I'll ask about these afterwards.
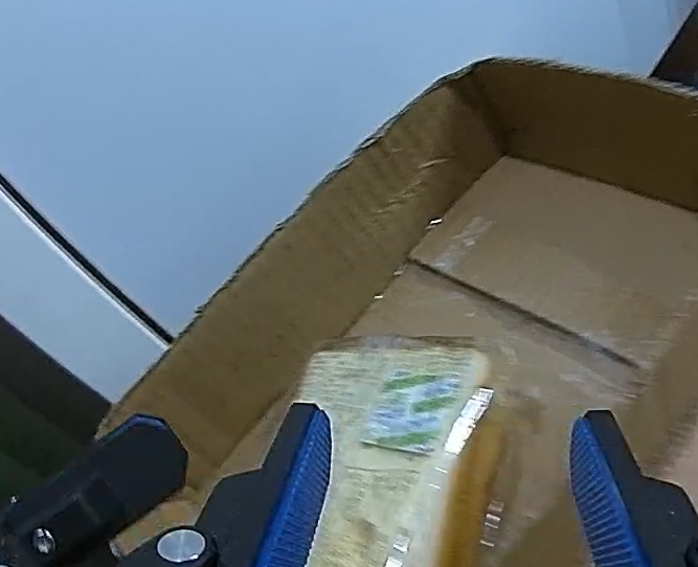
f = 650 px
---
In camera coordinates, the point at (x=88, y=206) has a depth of 0.26 m.
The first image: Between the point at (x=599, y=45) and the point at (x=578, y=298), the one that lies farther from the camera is the point at (x=599, y=45).
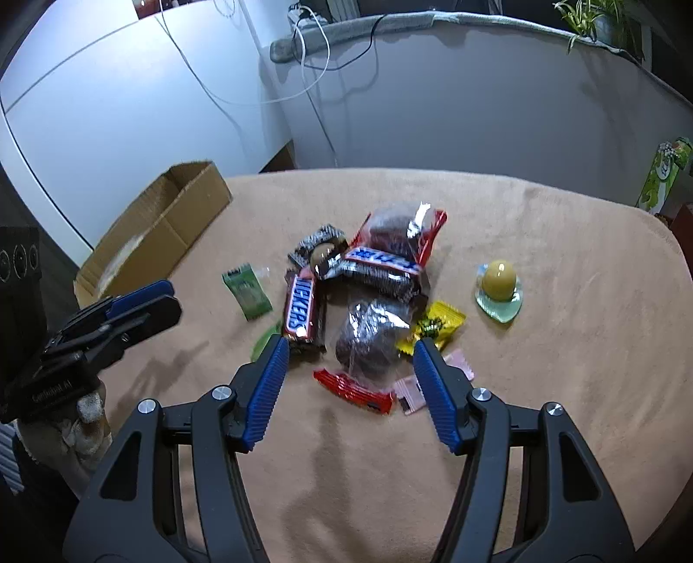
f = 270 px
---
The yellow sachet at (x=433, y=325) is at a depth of 0.16 m.
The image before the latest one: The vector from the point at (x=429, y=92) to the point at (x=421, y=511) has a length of 0.19 m.
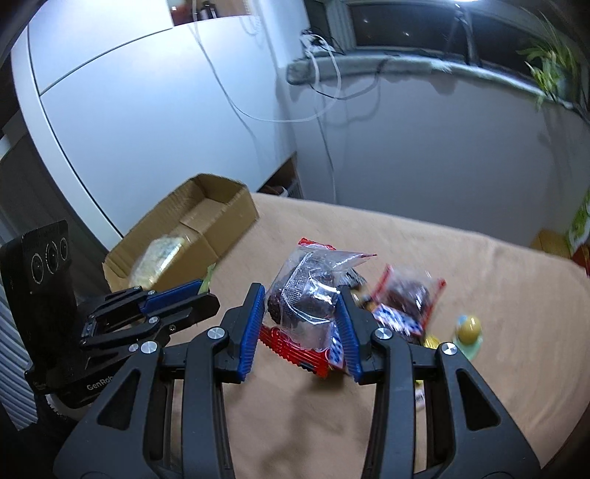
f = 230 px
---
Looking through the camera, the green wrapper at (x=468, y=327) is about 0.16 m away.
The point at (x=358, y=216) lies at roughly 0.32 m from the camera.
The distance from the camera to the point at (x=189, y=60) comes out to 0.35 m.
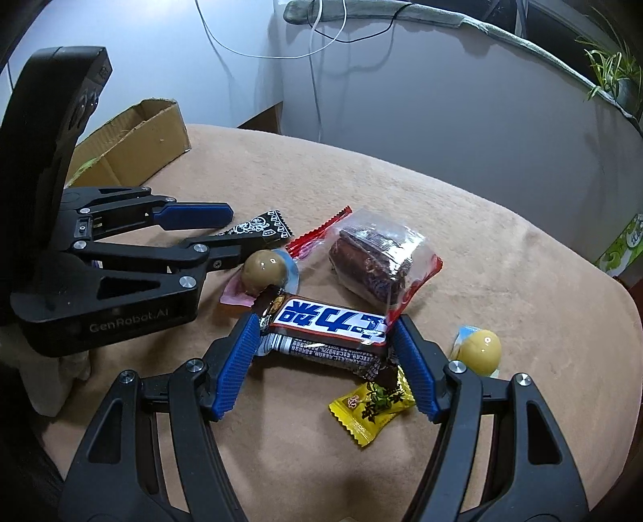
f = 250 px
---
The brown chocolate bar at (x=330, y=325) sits 0.11 m from the camera.
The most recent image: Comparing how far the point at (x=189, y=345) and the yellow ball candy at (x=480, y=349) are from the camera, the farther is the point at (x=189, y=345).
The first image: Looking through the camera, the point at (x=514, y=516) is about 0.21 m away.
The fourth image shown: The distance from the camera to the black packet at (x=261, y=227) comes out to 0.16 m.
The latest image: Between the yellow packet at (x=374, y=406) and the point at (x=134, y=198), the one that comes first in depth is the yellow packet at (x=374, y=406).
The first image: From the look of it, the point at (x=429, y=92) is 0.30 m from the camera.
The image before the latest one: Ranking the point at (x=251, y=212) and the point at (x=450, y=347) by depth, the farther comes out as the point at (x=251, y=212).
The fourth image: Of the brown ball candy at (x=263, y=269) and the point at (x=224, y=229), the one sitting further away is the point at (x=224, y=229).
